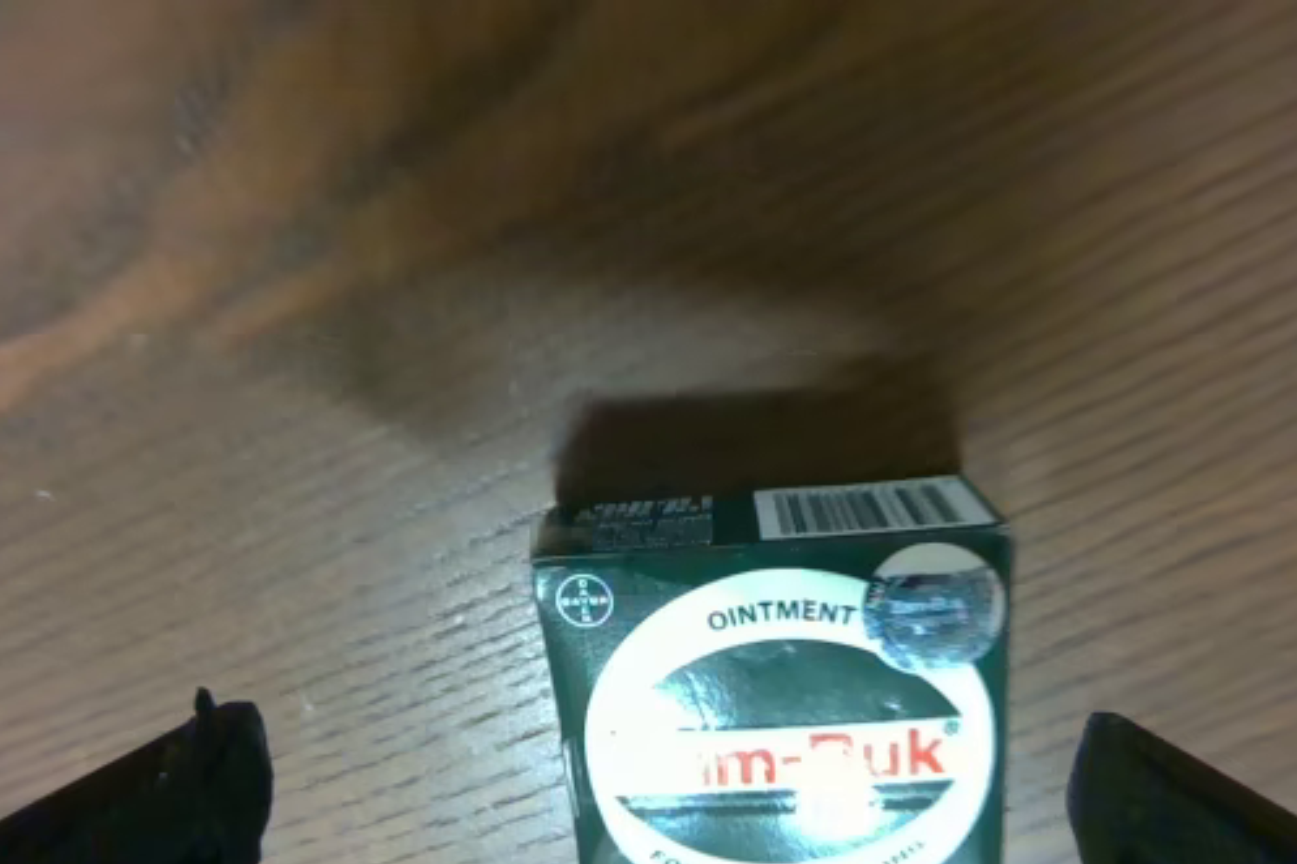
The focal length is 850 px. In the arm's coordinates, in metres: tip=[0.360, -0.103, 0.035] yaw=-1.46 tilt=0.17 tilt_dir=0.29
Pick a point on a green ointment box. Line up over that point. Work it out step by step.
Green ointment box: pixel (776, 617)
Going straight down, the gripper lands at: (672, 694)
Offset right in the image ~ 0.013 m
Offset up in the image ~ 0.012 m
Image right, in the arm's axes = (cos(yaw), sin(yaw)) = (cos(-1.46), sin(-1.46)) = (0.111, -0.994)
Image up, in the arm's axes = (-sin(yaw), cos(yaw)) = (0.994, 0.111)
Move = offset right * image right + offset up * image up = 0.013 * (0.111, -0.994) + 0.012 * (0.994, 0.111) = (0.013, -0.012) m
Goal = tip + move = (0.360, -0.103) + (0.013, -0.012) = (0.373, -0.115) m
Distance to move = sqrt(0.013**2 + (-0.012)**2) = 0.018 m
Already lined up (within 0.02 m)? 0.018 < 0.02, so yes
